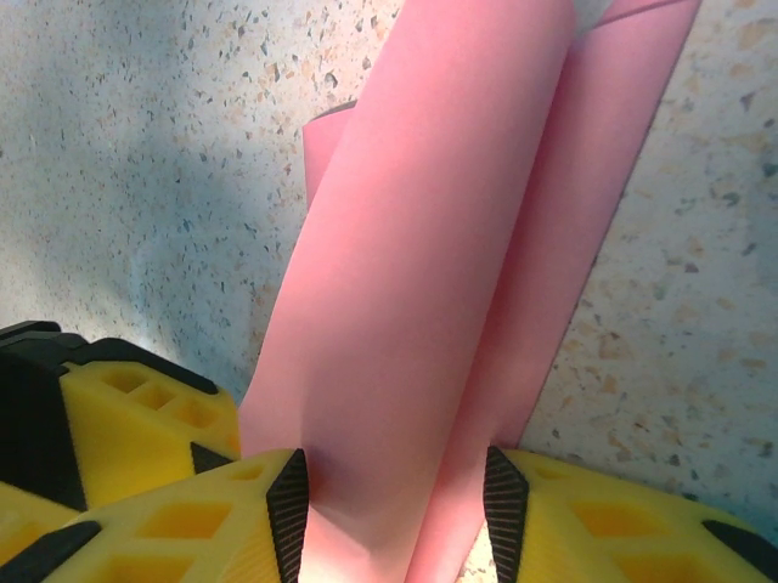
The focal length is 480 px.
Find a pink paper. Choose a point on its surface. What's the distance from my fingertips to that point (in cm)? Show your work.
Where the fingertips would meet: at (397, 473), depth ≈ 9.3 cm
Pink paper: at (390, 282), depth ≈ 7.9 cm
Ahead = object depth − fingertip depth = 7.9 − 9.3 = -1.4 cm
Right of the fingertips ≈ -0.1 cm
Down from the fingertips ≈ -3.7 cm
Straight-line distance = √(ahead² + right² + down²) = √((-1.4)² + (-0.1)² + (-3.7)²) = 4.0 cm
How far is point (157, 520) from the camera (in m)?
0.07
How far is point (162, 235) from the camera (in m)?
0.18
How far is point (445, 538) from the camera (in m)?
0.10
